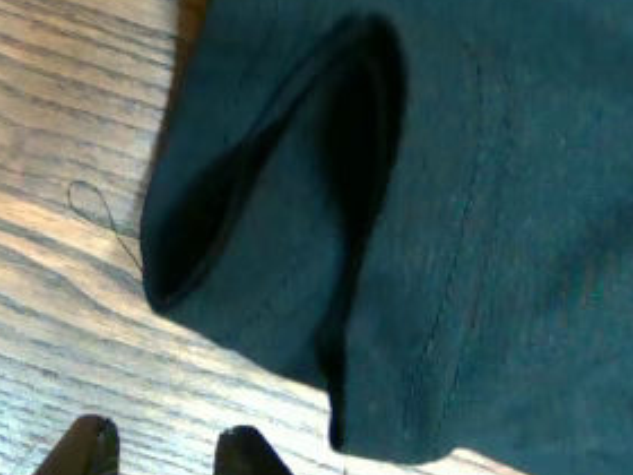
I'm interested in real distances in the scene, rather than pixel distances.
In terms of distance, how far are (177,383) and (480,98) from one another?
0.085 m

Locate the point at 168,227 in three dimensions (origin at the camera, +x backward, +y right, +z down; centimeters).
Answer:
(-14.7, -3.0, -0.2)

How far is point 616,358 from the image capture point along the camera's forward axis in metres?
0.171

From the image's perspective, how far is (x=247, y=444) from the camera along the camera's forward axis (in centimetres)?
8.5

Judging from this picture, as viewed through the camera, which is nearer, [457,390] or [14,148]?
[14,148]

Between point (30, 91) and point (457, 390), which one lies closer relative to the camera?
point (30, 91)

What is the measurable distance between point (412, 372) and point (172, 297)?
5.3 cm

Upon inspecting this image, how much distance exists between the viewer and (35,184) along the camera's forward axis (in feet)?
0.460

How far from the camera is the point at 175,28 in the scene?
14.0cm

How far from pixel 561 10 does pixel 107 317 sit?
110 mm

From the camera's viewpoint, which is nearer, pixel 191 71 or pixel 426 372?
pixel 191 71

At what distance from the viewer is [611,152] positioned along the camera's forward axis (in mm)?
162

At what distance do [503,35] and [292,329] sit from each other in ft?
0.239

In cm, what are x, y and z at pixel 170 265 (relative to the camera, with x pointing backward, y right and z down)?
(-14.9, -3.0, 0.6)

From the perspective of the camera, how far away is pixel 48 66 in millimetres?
136

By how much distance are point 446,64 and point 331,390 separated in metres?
0.071

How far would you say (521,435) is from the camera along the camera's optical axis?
17.3 centimetres

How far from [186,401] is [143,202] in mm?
44

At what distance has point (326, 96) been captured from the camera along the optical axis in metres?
0.147

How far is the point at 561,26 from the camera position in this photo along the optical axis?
155 millimetres

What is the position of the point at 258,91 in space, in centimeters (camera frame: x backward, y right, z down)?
(-14.6, -1.2, -2.9)
